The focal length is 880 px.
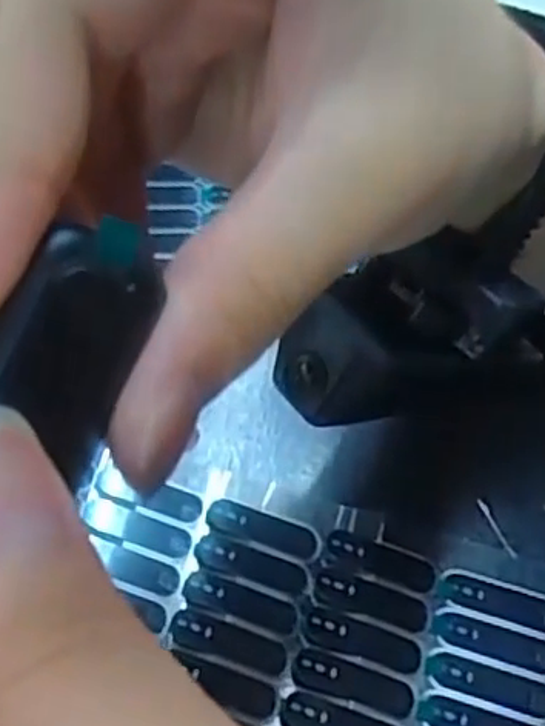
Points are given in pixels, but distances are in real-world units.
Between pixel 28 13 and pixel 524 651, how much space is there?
0.862ft

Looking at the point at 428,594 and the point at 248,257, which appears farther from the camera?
the point at 428,594

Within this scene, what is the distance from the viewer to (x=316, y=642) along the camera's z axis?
0.282 metres

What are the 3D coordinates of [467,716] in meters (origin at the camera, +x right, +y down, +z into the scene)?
(0.058, 0.107, 0.281)

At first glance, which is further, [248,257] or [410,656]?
[410,656]

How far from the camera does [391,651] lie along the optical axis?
0.287 metres

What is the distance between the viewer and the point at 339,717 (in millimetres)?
274

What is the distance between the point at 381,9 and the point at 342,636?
8.52 inches

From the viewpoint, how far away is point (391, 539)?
1.001 feet

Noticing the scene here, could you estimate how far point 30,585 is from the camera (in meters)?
0.075

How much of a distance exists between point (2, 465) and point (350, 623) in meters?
0.223

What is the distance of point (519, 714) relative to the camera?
11.14 inches

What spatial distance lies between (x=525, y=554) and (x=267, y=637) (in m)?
0.092

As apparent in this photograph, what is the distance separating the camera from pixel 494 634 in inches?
11.60

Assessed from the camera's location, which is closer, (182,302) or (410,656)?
(182,302)

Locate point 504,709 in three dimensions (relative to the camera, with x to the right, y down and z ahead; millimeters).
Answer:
(69, 105, 283)

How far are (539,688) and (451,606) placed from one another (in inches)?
1.33

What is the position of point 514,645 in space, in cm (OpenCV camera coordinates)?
(7.6, 8.9, 29.4)

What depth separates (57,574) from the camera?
7.7cm

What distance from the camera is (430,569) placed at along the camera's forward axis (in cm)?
30.2
